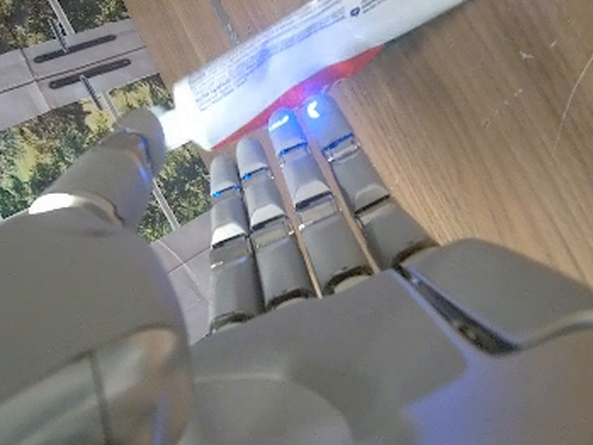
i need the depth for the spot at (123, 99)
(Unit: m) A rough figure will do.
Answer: Approximately 0.58 m.
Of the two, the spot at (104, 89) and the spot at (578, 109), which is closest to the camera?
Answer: The spot at (578, 109).
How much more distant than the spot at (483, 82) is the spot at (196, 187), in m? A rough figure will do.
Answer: Approximately 0.40 m.
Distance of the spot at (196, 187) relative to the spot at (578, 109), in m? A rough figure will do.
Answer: Approximately 0.51 m.
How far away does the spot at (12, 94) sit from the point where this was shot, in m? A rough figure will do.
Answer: Approximately 0.52 m.
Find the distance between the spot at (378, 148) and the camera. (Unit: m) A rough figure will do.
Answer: Approximately 0.29 m.
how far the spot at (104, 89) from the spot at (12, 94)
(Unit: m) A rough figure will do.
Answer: Approximately 0.12 m.
